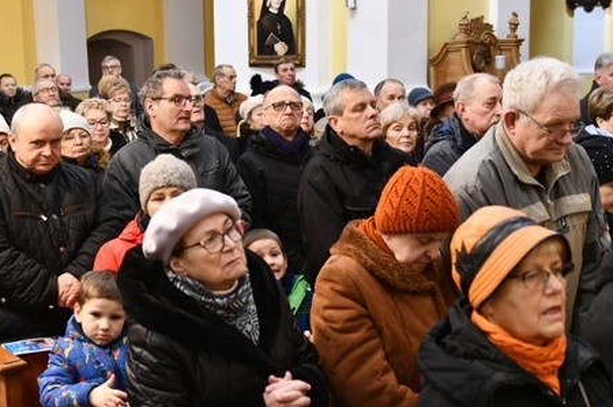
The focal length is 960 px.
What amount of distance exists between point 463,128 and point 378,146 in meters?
0.41

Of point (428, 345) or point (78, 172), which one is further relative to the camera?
point (78, 172)

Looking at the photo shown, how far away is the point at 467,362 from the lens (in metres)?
1.95

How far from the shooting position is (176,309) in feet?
7.53

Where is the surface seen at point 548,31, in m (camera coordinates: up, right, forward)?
(2.92, 4.12, 16.44)

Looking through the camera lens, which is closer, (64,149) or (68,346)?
(68,346)

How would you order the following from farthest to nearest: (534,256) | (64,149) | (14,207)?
(64,149)
(14,207)
(534,256)

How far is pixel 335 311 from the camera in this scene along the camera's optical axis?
2553 mm

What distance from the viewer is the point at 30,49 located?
46.9ft

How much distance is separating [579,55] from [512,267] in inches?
590

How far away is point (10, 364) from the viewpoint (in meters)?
3.24

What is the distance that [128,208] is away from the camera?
4.41 meters

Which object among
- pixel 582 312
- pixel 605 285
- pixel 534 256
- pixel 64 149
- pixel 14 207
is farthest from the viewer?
pixel 64 149

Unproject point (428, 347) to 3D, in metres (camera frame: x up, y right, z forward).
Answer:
(-0.31, 0.26, 2.03)

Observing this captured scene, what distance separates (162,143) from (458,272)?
2.73m

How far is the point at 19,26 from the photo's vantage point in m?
14.2

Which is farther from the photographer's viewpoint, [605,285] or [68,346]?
[68,346]

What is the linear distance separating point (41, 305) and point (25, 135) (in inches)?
28.2

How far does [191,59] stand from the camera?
15.9 meters

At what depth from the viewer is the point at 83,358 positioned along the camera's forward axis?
10.4 feet

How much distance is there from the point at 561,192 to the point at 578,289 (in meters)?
0.31

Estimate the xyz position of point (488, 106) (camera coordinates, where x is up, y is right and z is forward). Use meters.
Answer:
(0.43, 0.80, 4.26)

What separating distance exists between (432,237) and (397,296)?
0.19m
